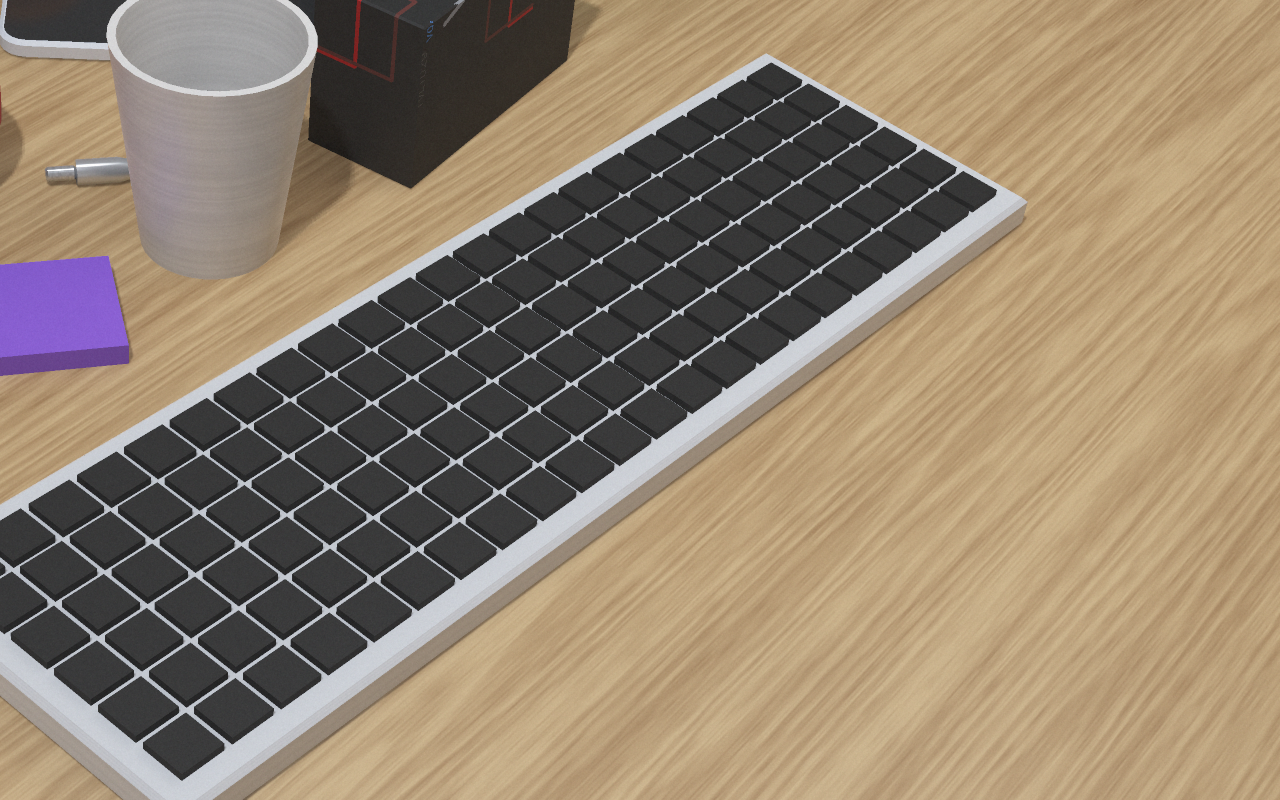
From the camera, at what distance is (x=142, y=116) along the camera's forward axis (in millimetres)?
823

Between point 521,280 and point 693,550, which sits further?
point 521,280

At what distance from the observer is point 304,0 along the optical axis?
998 millimetres

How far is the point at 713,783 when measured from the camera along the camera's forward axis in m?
0.729

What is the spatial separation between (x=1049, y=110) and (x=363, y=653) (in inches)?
17.03

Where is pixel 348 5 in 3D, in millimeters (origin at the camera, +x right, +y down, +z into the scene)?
(-106, -143, 891)

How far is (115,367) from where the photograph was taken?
0.831 metres

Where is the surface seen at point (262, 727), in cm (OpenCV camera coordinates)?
(-10.8, 9.4, 70.5)

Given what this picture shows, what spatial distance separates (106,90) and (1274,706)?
1.608 feet

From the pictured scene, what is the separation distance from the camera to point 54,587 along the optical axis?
2.397 ft

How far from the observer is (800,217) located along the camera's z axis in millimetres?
917

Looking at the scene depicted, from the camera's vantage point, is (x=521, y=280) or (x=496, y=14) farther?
(x=496, y=14)

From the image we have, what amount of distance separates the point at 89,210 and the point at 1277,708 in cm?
44.9

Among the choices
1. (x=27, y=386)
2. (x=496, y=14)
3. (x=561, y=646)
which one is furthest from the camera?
(x=496, y=14)

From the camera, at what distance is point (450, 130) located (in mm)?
934

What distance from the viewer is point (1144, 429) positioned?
0.877 m

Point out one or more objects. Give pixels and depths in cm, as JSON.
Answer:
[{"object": "cup", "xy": [211, 140], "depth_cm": 82.2}, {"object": "keyboard", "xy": [460, 431], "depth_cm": 80.5}]

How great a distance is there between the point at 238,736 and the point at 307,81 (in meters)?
0.245
